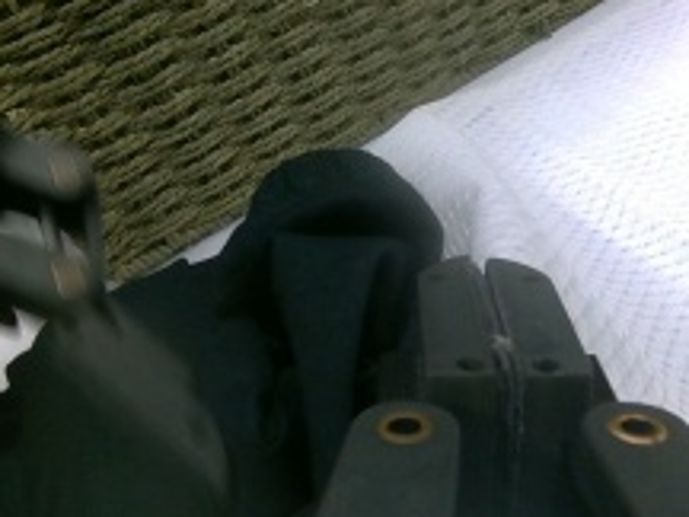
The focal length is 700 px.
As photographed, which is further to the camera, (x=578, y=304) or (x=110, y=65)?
(x=110, y=65)

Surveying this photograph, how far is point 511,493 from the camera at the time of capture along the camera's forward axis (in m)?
0.081

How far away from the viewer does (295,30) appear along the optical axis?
290mm

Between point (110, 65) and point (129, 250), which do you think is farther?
point (129, 250)

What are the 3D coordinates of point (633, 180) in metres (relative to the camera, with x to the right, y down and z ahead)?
(0.112, -0.030, 0.259)

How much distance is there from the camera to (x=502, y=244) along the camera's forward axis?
0.846 feet

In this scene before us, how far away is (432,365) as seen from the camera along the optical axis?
0.082m

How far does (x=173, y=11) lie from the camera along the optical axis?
0.874 feet

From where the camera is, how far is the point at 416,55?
0.319 meters

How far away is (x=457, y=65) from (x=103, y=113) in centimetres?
16.1

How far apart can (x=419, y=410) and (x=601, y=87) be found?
0.889 feet

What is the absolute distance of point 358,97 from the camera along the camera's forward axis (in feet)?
1.036

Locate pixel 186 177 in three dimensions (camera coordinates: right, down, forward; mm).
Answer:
(-65, -34, 298)

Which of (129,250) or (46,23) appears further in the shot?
(129,250)

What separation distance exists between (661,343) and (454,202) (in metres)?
0.105

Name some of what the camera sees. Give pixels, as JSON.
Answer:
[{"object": "cloth", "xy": [330, 250]}]

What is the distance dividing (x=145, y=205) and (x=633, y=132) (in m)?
0.204

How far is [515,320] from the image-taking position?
0.302ft
